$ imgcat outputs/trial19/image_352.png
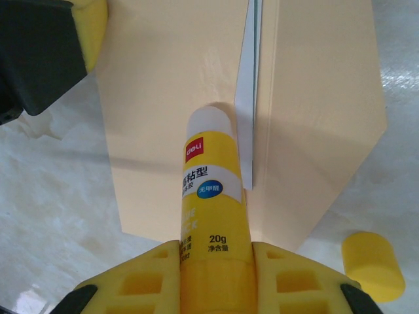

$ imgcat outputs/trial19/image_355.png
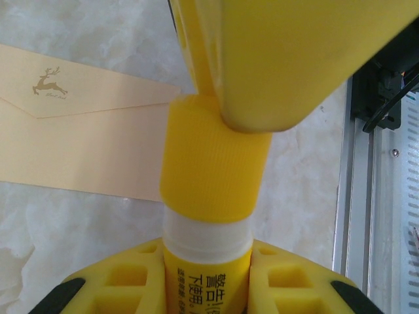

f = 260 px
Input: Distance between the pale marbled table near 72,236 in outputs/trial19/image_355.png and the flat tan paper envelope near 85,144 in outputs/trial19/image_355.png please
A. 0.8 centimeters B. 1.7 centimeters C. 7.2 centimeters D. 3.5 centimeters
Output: C
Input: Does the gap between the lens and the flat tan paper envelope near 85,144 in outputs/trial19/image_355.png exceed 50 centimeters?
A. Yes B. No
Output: B
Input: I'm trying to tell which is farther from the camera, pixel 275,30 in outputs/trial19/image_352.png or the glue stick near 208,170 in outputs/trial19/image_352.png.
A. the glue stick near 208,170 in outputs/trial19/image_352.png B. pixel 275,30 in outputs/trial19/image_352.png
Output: B
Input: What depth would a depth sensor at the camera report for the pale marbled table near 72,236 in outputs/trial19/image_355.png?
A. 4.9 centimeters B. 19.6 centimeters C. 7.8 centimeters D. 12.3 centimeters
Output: B
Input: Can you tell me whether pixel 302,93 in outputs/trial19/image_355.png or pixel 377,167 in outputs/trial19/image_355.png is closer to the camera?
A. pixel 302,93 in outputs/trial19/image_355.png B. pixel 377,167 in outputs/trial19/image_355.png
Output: A
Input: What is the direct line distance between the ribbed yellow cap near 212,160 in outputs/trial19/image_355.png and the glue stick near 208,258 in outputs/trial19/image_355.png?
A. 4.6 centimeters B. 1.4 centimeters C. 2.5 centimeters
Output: C
